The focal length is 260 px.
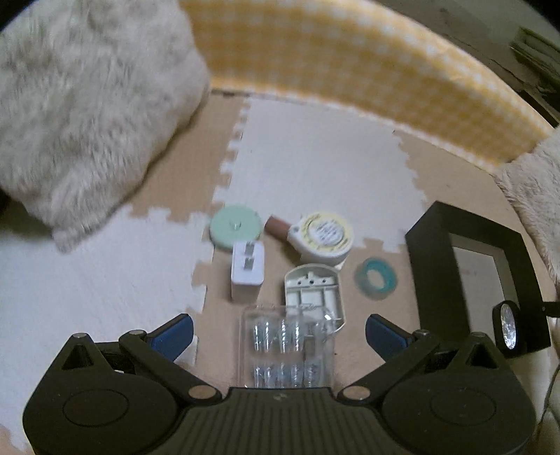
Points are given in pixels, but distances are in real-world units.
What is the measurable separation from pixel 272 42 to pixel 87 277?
41.2 centimetres

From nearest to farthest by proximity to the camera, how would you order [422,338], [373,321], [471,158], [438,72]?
[422,338], [373,321], [438,72], [471,158]

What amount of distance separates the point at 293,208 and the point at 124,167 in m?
0.188

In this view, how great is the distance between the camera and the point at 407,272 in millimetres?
272

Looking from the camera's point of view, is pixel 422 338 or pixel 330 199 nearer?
pixel 422 338

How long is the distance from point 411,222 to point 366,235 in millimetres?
82

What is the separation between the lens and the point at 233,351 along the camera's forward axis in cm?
20.3

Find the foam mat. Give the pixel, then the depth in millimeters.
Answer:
(315, 168), 329 millimeters

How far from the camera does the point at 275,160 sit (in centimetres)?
32.3

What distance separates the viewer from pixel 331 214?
24.1 cm

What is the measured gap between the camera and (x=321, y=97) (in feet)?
1.354

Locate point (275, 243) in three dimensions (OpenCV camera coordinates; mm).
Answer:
(-4, -13, 260)

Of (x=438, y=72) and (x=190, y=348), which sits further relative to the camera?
(x=438, y=72)

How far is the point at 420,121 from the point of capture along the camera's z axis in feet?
1.368

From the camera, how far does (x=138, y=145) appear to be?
22.2cm

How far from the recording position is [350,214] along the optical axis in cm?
29.9

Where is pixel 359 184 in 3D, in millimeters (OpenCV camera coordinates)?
(107, -95, 329)

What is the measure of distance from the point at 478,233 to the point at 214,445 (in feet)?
1.211
